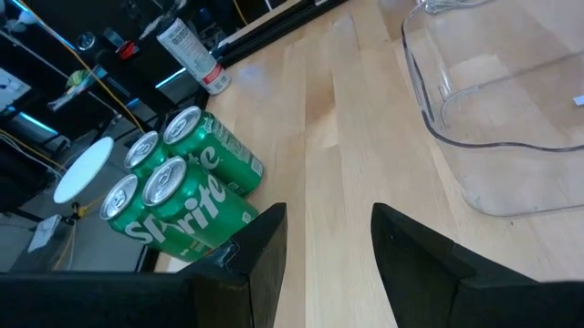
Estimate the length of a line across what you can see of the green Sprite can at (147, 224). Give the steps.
Real span ≈ 11.4 cm
Edges: (111, 189), (182, 259)
Span in pixels = √((182 − 111)² + (259 − 189)²) = 100 px
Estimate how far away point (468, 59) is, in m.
0.328
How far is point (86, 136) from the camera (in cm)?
440.8
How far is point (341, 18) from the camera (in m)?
0.537
